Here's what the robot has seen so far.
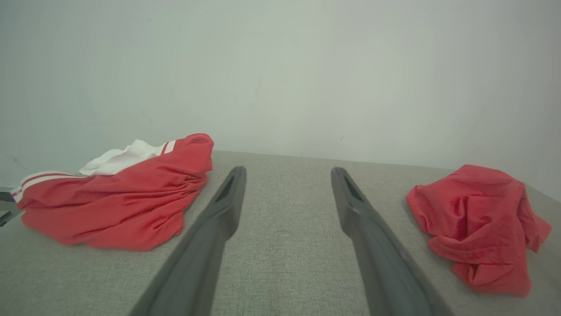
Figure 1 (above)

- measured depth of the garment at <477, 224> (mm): 233
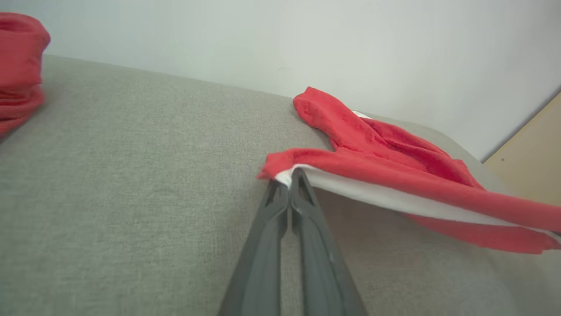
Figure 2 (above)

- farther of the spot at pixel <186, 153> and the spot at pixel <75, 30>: spot at pixel <75, 30>
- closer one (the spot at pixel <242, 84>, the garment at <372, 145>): garment at <372, 145>
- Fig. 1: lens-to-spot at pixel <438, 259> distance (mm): 260
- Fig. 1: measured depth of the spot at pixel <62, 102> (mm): 573
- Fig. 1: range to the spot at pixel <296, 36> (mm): 544
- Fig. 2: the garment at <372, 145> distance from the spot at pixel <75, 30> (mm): 590
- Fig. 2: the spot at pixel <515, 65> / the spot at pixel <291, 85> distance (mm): 839
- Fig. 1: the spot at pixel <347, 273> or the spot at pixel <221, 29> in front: spot at pixel <347, 273>
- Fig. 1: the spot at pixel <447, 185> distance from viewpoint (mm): 293
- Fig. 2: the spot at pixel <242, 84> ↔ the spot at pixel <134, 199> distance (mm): 453
